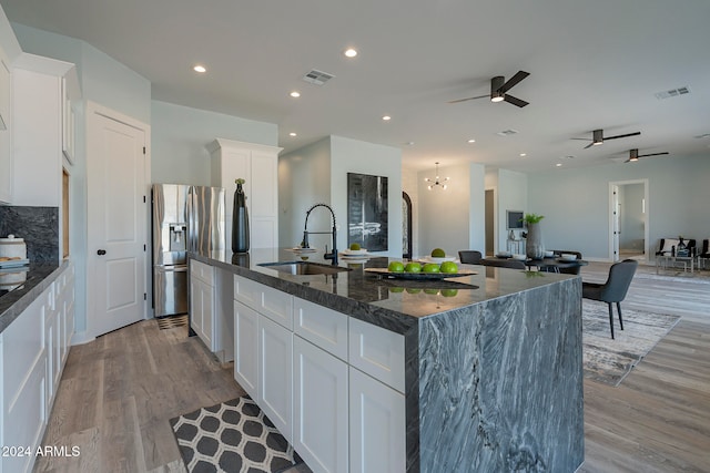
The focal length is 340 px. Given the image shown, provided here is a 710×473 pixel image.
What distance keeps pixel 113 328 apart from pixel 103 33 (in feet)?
9.57

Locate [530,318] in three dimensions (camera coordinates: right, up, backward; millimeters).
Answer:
(663, -309, -1276)

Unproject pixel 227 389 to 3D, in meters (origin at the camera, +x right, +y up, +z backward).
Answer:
(-0.88, -1.06, -2.35)

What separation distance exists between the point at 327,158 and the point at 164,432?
5400 mm

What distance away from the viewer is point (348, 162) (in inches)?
265

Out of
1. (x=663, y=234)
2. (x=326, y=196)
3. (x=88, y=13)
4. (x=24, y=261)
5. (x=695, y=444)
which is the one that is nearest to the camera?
(x=695, y=444)

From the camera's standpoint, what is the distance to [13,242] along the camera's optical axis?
2.34 m

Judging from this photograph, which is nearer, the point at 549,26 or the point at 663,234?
the point at 549,26

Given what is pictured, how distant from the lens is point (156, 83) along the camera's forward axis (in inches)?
161

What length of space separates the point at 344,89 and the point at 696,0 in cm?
322

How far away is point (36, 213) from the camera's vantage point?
8.60 feet

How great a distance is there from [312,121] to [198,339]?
3728 mm

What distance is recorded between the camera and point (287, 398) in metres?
1.56

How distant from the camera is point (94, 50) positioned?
3387 mm

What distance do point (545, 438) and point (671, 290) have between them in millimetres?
6470

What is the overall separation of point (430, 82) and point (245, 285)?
336cm

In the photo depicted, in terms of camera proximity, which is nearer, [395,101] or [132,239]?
[132,239]

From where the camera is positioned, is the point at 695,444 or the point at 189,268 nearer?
the point at 695,444

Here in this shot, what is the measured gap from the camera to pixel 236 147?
15.9 feet

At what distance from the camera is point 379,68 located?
12.2 feet

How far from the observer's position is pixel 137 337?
3.45 metres

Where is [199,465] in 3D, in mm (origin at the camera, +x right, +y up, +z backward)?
(-738, -1087, -1604)

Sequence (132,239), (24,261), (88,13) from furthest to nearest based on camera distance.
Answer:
1. (132,239)
2. (88,13)
3. (24,261)
